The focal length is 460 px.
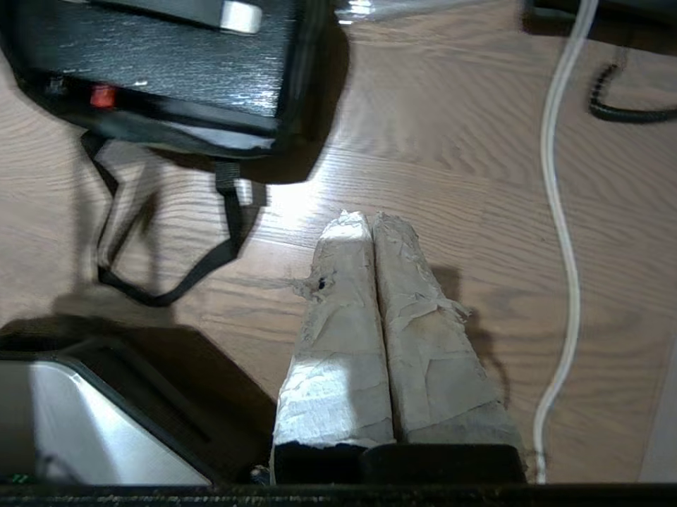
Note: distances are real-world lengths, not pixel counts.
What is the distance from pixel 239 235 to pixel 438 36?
34.5cm

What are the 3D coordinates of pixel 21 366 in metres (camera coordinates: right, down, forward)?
(-0.245, 0.087, 0.341)

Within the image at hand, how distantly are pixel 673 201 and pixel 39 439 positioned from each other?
0.720m

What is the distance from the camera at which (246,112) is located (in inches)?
16.54

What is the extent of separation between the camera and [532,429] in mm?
597

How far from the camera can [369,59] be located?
21.97 inches

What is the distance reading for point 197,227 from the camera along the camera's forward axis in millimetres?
578

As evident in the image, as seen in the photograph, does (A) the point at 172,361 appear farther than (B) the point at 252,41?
Yes

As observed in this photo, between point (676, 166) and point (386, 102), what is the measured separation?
0.368 meters

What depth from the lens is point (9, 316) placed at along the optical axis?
59.1 centimetres

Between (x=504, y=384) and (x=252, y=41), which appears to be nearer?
(x=252, y=41)

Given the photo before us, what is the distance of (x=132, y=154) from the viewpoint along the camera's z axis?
0.572 meters

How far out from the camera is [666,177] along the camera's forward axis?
1.848 feet

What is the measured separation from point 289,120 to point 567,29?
1.242 feet

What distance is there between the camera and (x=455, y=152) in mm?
565

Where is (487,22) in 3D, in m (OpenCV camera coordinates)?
(0.181, -0.281, 0.552)

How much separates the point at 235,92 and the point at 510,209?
0.358m

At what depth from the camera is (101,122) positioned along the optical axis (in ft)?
1.421

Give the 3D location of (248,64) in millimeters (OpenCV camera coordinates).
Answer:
(-83, -174, 415)

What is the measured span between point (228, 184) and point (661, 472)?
0.627m

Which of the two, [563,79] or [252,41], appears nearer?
[252,41]
